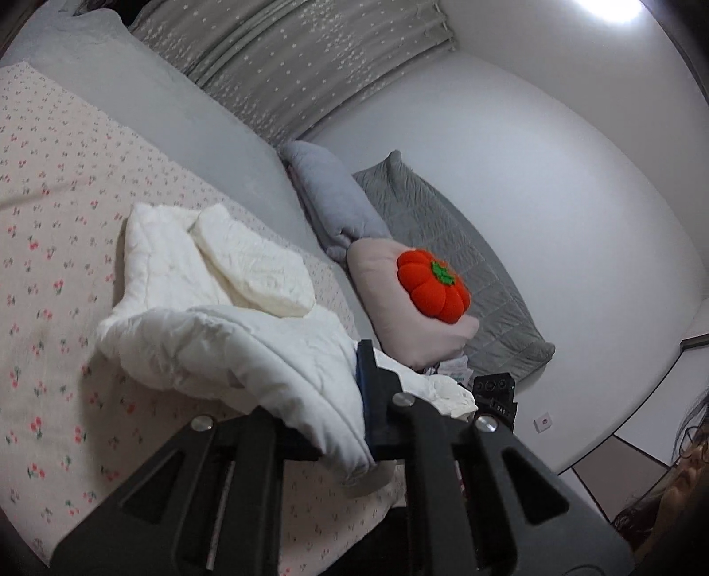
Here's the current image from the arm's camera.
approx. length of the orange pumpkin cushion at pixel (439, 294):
34.0 centimetres
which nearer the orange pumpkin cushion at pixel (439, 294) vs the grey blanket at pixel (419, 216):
The orange pumpkin cushion
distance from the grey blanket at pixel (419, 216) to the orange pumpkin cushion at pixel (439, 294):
78.4 centimetres
